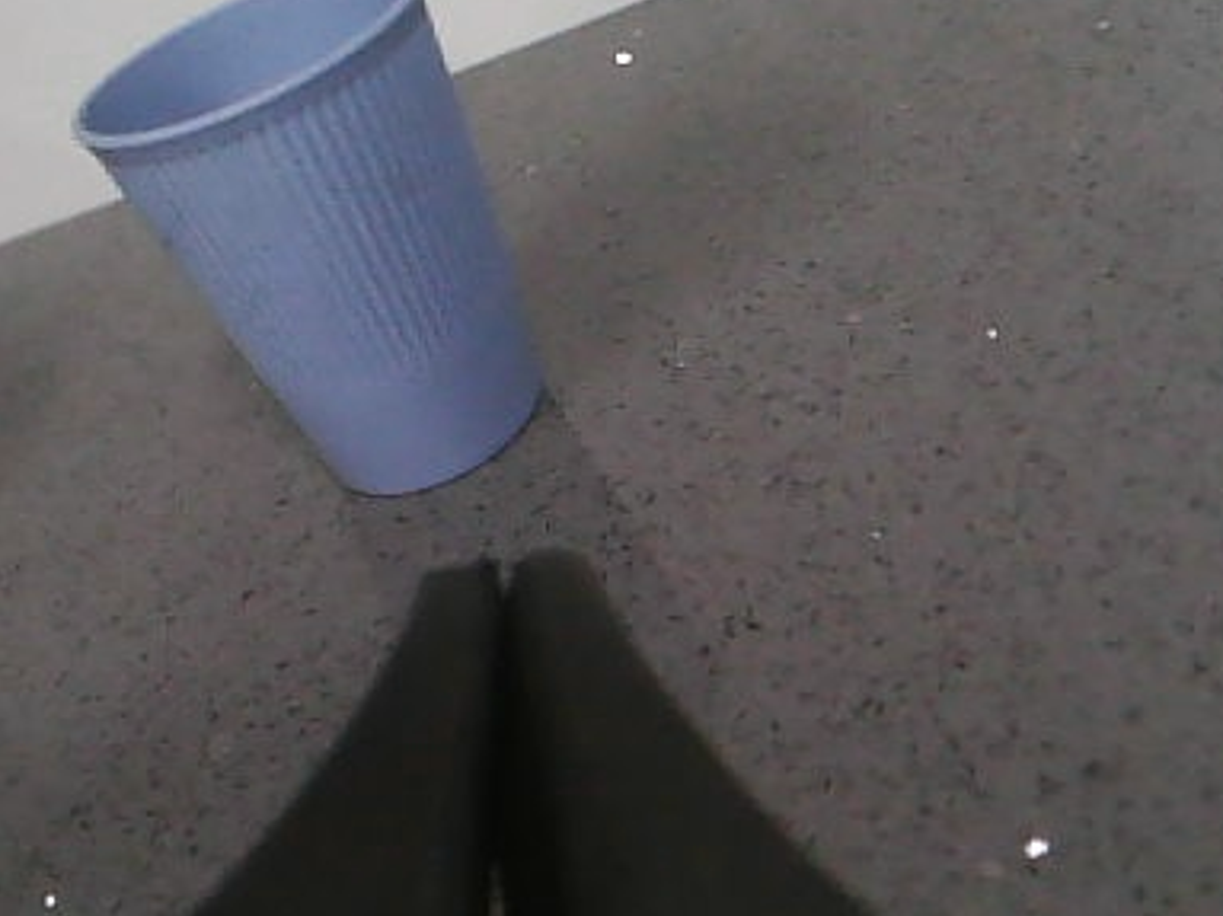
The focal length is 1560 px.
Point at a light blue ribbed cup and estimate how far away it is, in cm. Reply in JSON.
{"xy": [288, 138], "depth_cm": 30.8}
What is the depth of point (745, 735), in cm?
26.6
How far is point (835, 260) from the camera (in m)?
0.383
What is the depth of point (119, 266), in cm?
55.3
